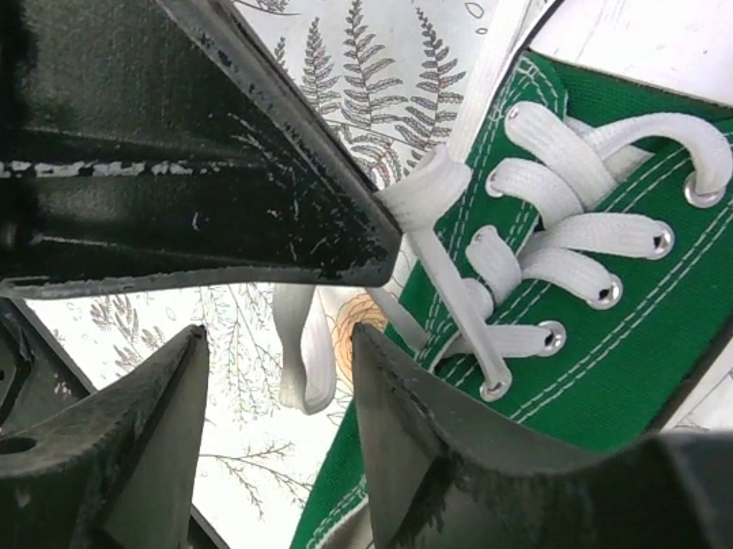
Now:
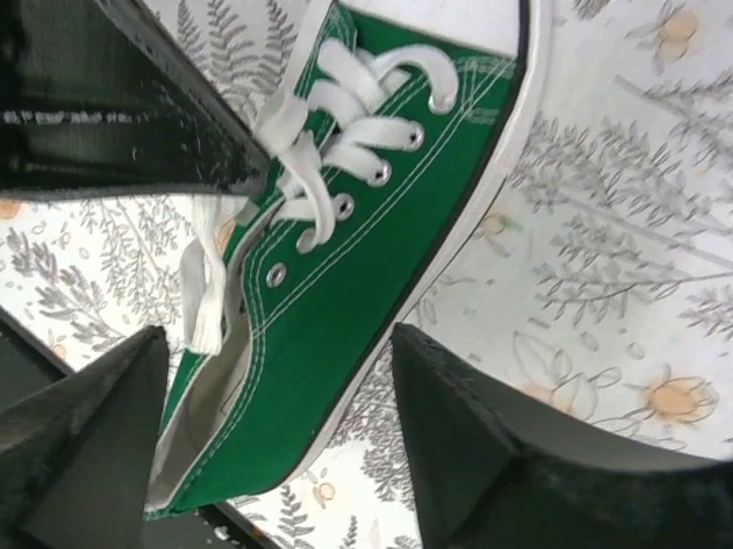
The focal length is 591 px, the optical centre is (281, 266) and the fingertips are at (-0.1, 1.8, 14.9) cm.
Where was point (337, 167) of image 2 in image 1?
[544, 282]
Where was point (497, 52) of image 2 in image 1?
out of view
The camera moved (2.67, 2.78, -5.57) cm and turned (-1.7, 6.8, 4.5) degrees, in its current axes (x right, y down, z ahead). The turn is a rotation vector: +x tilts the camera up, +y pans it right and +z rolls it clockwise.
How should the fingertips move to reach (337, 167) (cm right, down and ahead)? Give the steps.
In image 1: (544, 282)
Lens distortion: small
Without the rotation = (544, 282) rotated by (1.7, -6.8, -4.5) degrees = (464, 247)
Shift in x = 464 - 337 = 127 px
Pixels from centre = 464 - 281 = 183 px
Depth = (focal length · move right - pixels from centre · move ahead) / shift = (591 · 2.67 - 183 · (-5.57)) / 127 = (1577.97 - (-1019.31)) / 127 = 2597.28 / 127 = 20.5 cm
Right of the camera = (x - centre x) · depth / focal length = (337 - 281) · 20.5 / 591 = 1.9 cm
Down from the camera = (y - centre y) · depth / focal length = (167 - 266) · 20.5 / 591 = -3.4 cm
Offset = (right, down, depth) - fingertips = (1.9, -3.4, 20.5) - (-0.1, 1.8, 14.9) = (2.0, -5.2, 5.6) cm
Would closing now pinch that exact spot? no
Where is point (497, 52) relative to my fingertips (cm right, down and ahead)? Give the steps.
In image 1: out of view, so can't triangulate
Depth ≈ 20.4 cm
Right of the camera = (x - centre x) · depth / focal length = (497 - 281) · 20.4 / 591 = 7.5 cm
Down from the camera = (y - centre y) · depth / focal length = (52 - 266) · 20.4 / 591 = -7.4 cm
Offset = (right, down, depth) - fingertips = (7.5, -7.4, 20.4) - (-0.1, 1.8, 14.9) = (7.6, -9.2, 5.5) cm
Would closing now pinch that exact spot? no
